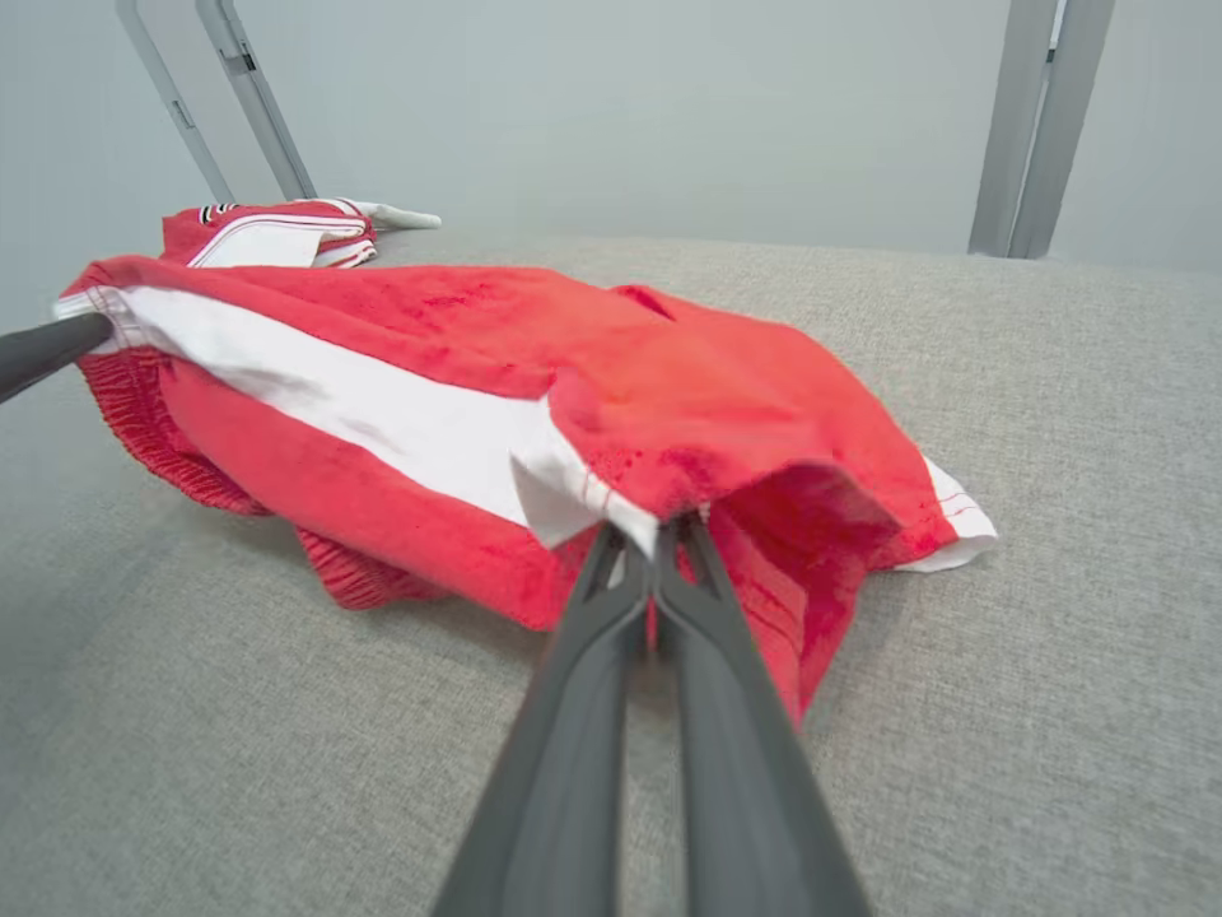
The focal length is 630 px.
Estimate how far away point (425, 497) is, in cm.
17.7
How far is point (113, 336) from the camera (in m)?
0.223
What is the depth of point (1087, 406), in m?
0.235
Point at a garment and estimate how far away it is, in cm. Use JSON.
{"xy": [527, 371], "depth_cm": 18.4}
